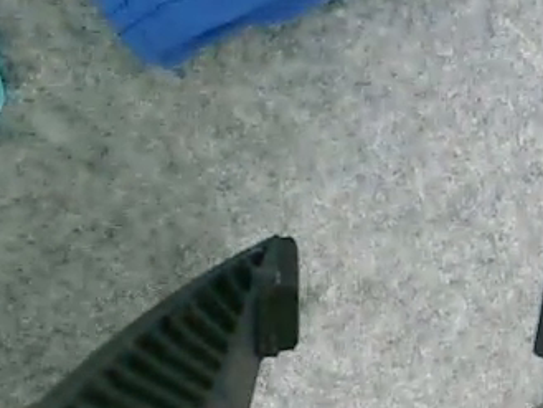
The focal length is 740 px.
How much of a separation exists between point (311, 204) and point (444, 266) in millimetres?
51

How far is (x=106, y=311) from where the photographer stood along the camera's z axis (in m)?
0.24

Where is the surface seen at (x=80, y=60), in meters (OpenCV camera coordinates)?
(-0.057, -0.043, 0.229)

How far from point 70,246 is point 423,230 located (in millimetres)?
113

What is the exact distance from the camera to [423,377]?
0.26 meters

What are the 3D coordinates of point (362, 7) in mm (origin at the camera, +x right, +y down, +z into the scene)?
(29, -63, 234)

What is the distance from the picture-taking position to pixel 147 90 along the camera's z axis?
0.23 m

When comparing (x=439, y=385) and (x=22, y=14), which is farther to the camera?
(x=439, y=385)

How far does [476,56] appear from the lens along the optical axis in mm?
240

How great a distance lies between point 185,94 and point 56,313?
78 millimetres

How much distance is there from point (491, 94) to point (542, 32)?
0.091ft

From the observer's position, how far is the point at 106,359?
10.1 cm

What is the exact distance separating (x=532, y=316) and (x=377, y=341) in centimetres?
5.6

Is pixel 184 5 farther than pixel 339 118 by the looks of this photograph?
No

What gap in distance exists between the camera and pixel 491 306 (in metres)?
0.26

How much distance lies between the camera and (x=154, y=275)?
0.24 m

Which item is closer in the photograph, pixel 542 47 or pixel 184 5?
pixel 184 5

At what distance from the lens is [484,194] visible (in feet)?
0.82

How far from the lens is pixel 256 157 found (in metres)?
0.24

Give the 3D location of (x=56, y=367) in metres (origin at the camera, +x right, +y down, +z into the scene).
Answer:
(-0.066, 0.050, 0.245)

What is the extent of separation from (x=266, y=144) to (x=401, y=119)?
0.04 meters
